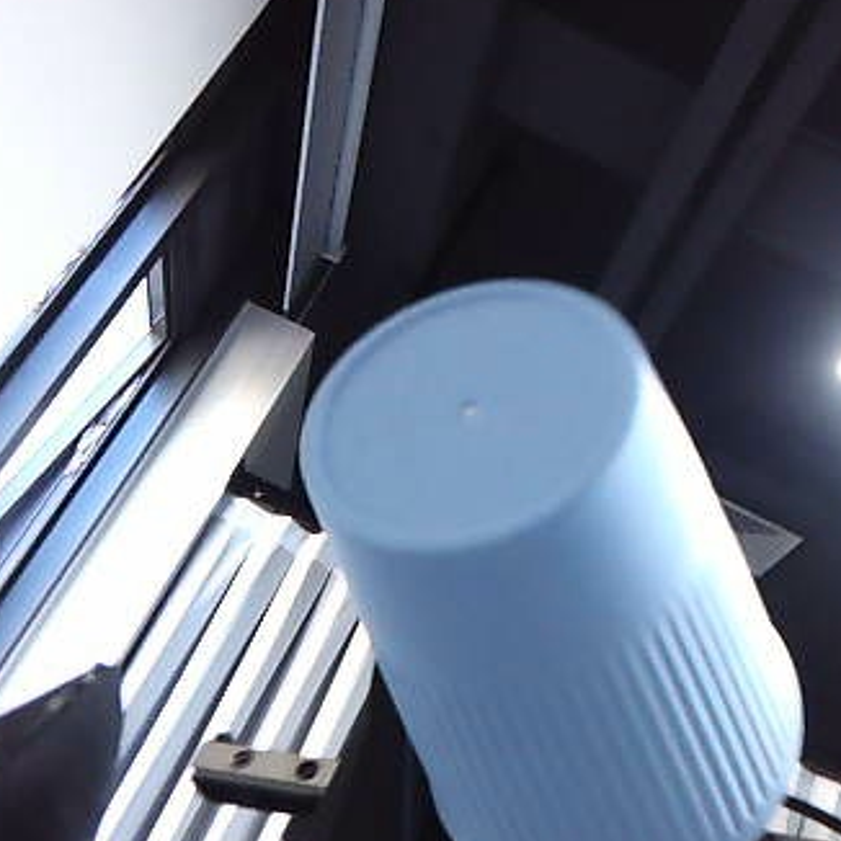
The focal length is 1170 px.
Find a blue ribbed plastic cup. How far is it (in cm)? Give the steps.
Position in the image: (586, 664)
Edge pixels: (383, 669), (728, 526)
Size in the image = sqrt((728 - 383)^2 + (669 - 526)^2) = 373 px
Actual size: about 6.9 cm
Depth = focal length * actual size / size in the image = 1170 * 6.9 / 373 = 21.6 cm
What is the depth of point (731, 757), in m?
0.21
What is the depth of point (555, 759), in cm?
20.7
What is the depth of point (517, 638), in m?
0.20
